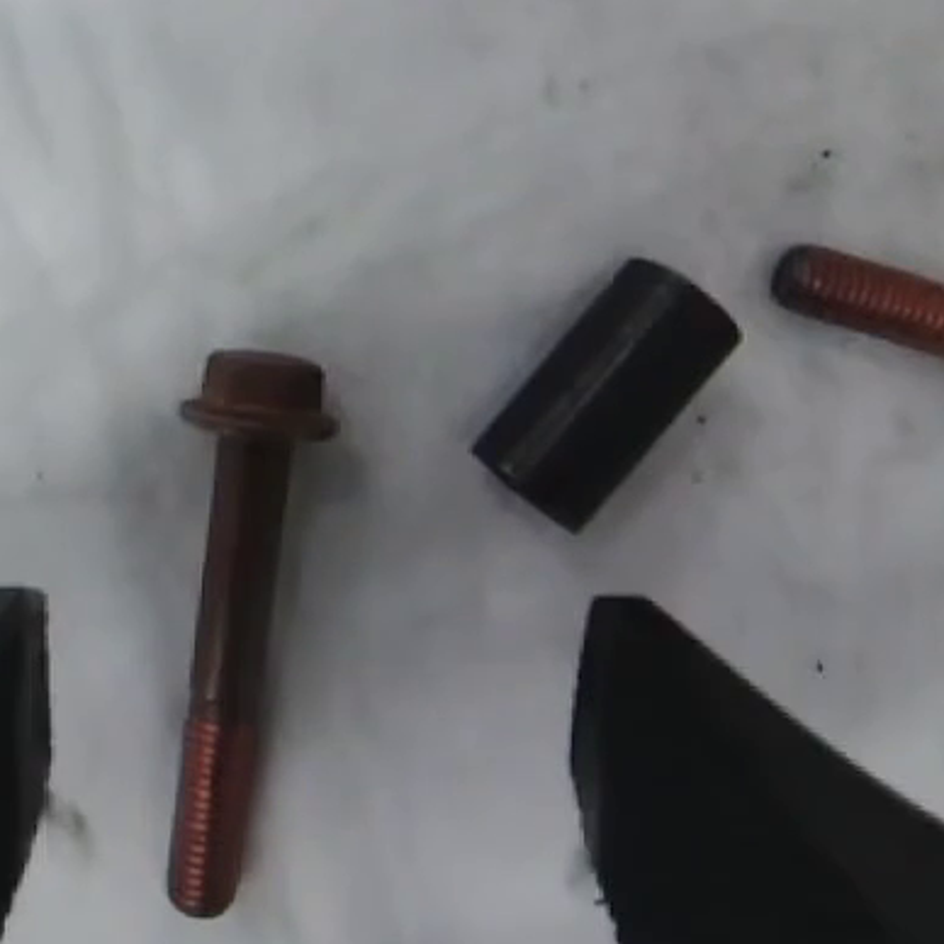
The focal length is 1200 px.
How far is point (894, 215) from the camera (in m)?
0.17
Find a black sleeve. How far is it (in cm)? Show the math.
Position in the image: (607, 392)
Endpoints: (519, 496), (694, 287)
Size in pixels = √((694 − 519)² + (496 − 287)²) = 273 px
Physical size ≈ 3.5 cm
Distance = focal length × physical size / size in pixels = 1200 × 3.5 / 273 = 15.4 cm
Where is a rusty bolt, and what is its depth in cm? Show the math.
Position in the image: (244, 650)
Endpoints: (247, 854), (260, 352)
Size in pixels = √((260 − 247)² + (854 − 352)²) = 502 px
Physical size ≈ 7.0 cm
Distance = focal length × physical size / size in pixels = 1200 × 7.0 / 502 = 16.7 cm
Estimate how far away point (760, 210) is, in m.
0.17
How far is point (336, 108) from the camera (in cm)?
16.4
